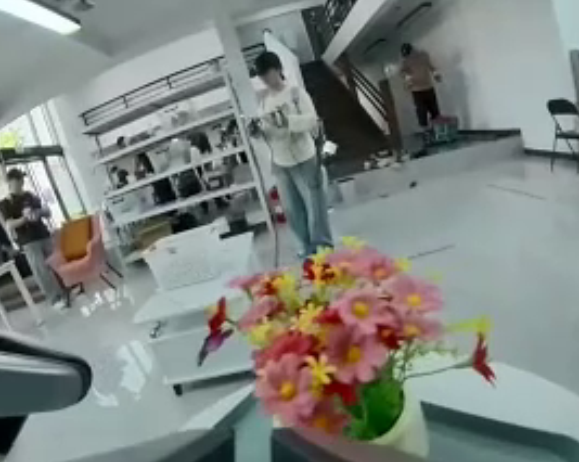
Out of the surface at [16, 20] and the surface at [506, 37], which one is the farther away? The more distant is the surface at [506, 37].
Camera-to-surface at [367, 402] range? The surface at [367, 402] sits about 0.20 meters away.
Is it the surface at [460, 18] or the surface at [16, 302] that's farther from the camera? Looks like the surface at [460, 18].
distance camera the surface at [46, 59] Roughly 2.94 meters.
how far between the surface at [46, 59] and the surface at [16, 302] roughly 2.96 meters
distance camera the surface at [103, 291] 3.21 meters or so.
